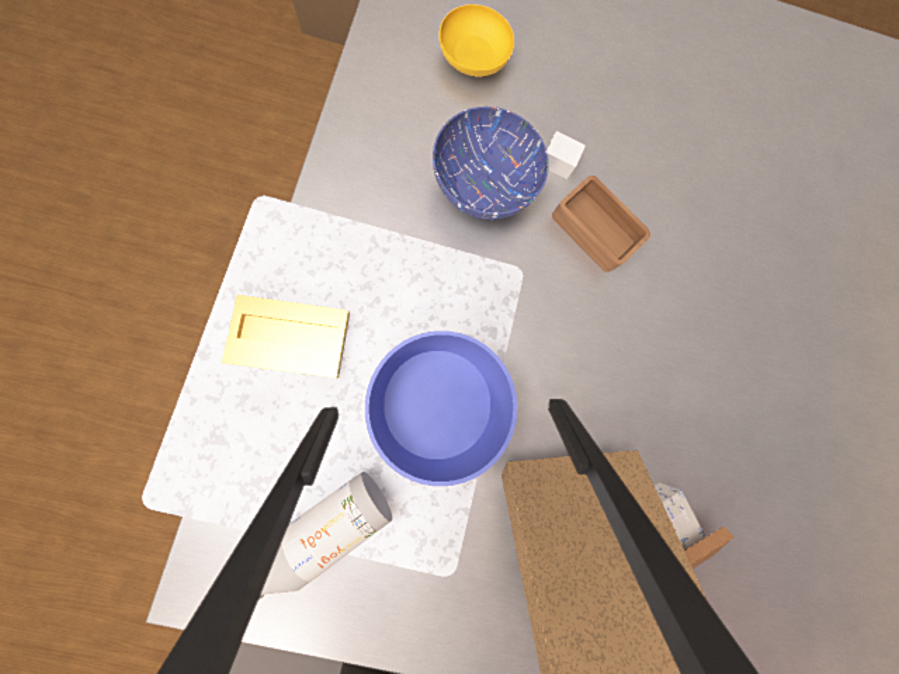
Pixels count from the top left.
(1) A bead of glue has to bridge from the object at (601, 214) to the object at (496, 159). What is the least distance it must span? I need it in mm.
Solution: 34
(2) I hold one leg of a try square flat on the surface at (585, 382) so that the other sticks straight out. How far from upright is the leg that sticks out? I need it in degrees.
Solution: 0
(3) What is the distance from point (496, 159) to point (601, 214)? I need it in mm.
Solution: 164
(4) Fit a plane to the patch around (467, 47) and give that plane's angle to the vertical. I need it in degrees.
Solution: 90
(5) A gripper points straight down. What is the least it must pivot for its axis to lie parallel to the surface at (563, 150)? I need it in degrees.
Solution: 89
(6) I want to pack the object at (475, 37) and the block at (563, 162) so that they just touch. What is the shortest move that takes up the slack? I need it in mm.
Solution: 120
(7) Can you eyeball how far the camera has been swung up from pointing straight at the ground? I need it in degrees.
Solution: 10
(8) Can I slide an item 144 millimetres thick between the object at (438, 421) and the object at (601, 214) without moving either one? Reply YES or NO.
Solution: YES
